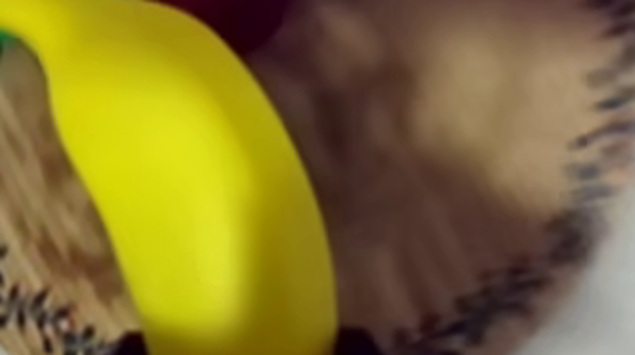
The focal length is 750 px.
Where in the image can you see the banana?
(184, 201)

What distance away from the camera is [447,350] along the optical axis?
255mm

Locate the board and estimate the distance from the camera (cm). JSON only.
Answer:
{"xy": [470, 84], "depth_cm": 25.1}

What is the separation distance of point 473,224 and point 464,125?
0.112ft

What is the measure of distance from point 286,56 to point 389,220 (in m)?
0.069

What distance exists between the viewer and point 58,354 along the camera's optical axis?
273 mm

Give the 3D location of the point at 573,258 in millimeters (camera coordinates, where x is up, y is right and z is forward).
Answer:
(-27, 89, 245)

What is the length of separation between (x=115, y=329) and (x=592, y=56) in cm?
20.1

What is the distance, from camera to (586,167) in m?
0.243

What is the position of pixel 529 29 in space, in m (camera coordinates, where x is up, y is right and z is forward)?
(0.051, 0.073, 0.245)

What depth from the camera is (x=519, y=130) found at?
248mm

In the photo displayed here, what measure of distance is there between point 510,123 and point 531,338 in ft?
0.262

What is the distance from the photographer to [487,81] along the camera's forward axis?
25.0 cm

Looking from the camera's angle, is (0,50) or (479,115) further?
(0,50)

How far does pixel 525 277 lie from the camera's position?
24.9cm

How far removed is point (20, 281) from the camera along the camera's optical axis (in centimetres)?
27.6

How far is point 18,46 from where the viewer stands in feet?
0.905

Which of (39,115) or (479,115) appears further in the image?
(39,115)
